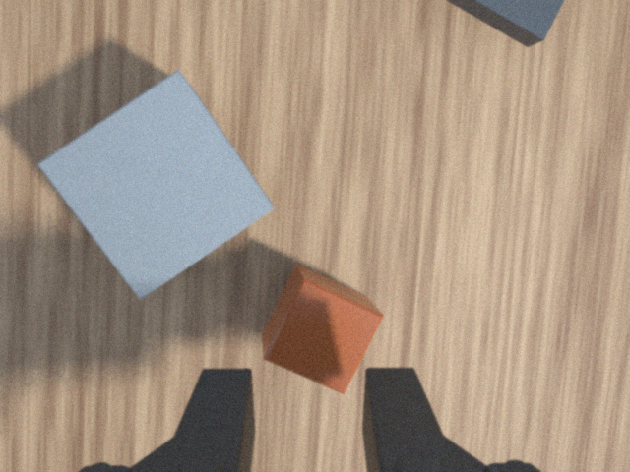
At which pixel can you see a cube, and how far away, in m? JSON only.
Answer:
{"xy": [320, 329], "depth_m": 0.132}

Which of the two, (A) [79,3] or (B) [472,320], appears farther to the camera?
(B) [472,320]

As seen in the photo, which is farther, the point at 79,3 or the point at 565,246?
the point at 565,246

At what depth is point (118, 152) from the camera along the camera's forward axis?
111 mm

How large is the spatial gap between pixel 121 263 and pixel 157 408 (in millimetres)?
56

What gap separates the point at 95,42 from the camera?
14.0 cm

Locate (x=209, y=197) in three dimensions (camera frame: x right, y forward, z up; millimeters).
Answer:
(-21, 114, 8)

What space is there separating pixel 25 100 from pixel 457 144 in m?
0.11

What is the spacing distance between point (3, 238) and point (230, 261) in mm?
57

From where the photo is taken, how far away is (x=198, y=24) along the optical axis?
0.14 m

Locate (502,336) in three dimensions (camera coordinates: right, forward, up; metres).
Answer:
(0.053, 0.161, -0.029)

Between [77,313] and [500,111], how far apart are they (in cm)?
12.5

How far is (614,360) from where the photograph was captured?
165 millimetres

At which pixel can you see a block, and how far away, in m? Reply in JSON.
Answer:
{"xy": [157, 184], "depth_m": 0.113}

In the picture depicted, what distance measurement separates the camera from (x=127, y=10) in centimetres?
14.0

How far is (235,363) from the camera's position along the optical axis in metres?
0.15

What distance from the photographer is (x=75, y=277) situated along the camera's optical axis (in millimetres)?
146

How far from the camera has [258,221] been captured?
149 mm
